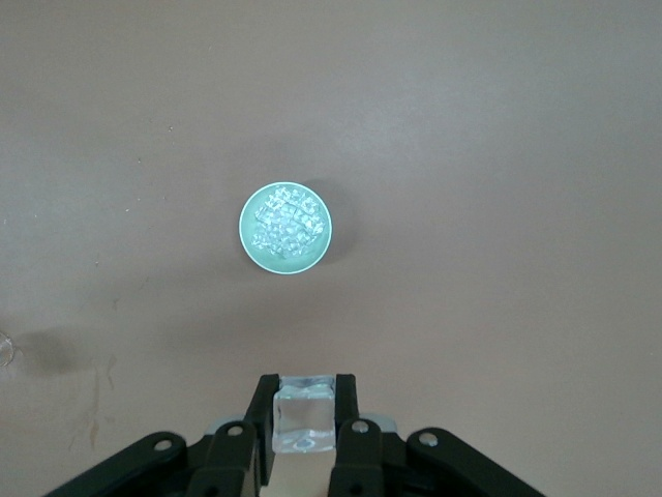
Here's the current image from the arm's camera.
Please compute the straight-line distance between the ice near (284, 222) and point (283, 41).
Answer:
0.261 m
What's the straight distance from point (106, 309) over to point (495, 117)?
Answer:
0.688 m
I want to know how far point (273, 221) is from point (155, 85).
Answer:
0.268 m
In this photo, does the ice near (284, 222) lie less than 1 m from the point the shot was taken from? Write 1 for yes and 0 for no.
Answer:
1
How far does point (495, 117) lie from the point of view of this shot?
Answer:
0.592 m
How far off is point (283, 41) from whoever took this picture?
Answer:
0.579 m
